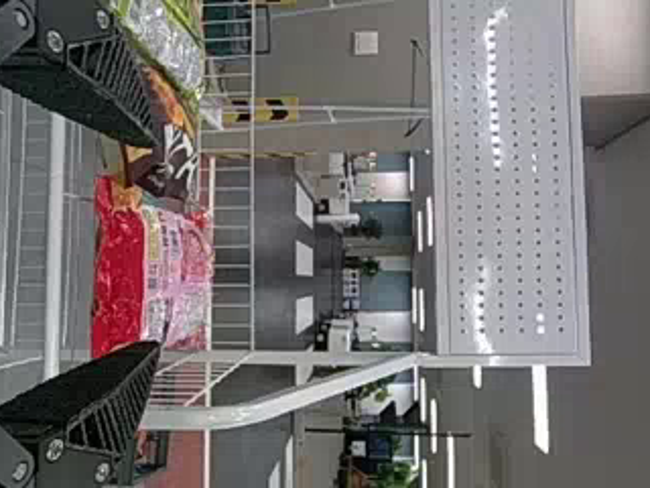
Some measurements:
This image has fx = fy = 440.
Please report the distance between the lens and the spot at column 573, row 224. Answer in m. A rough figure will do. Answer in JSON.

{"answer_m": 0.57}

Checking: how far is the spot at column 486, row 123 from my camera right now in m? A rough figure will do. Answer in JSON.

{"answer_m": 0.59}

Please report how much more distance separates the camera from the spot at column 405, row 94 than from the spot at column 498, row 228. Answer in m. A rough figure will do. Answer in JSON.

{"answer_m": 1.72}

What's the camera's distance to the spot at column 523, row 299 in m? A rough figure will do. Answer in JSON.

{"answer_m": 0.57}

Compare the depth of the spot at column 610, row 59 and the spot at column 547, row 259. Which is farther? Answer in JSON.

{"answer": "spot at column 610, row 59"}

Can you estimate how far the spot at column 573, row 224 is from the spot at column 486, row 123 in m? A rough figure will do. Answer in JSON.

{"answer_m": 0.18}

